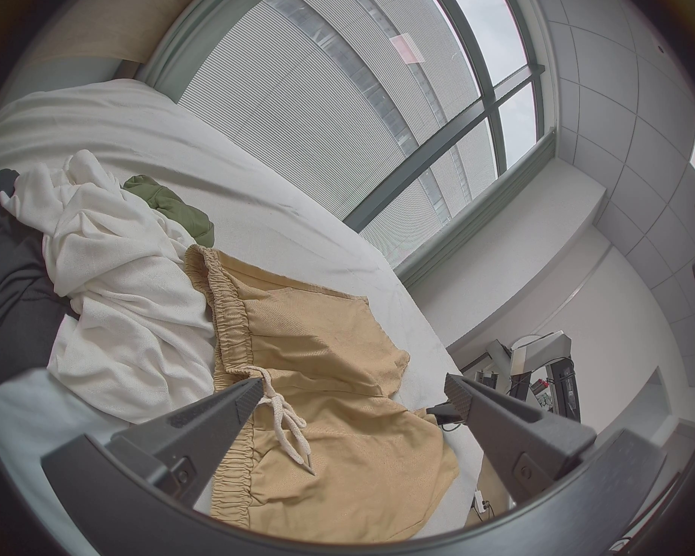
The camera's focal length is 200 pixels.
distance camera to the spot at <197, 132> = 46.6 centimetres.
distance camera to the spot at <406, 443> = 25.3 centimetres.
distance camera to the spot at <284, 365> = 18.4 centimetres.
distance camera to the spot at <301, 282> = 36.7 centimetres.
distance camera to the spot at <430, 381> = 53.4 centimetres.
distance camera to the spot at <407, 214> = 155.9 centimetres.
